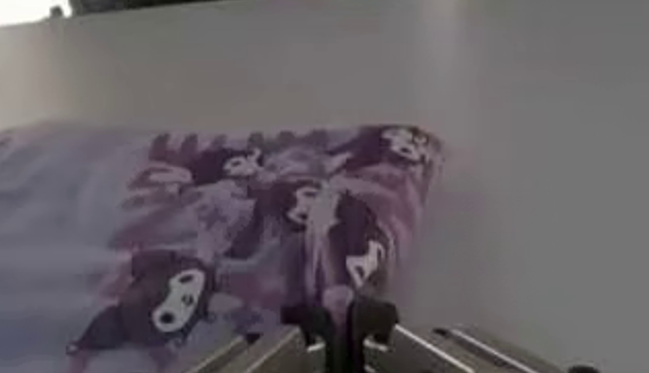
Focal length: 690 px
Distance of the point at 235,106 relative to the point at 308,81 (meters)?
I'd say 0.050 m.

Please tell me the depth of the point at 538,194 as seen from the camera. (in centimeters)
Roughly 30.5 cm from the viewpoint.

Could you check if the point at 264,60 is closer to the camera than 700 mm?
Yes

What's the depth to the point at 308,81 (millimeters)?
Maybe 444 mm.

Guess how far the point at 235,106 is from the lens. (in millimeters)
Roughly 435 mm.

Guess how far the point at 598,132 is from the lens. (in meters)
Approximately 0.337 m.

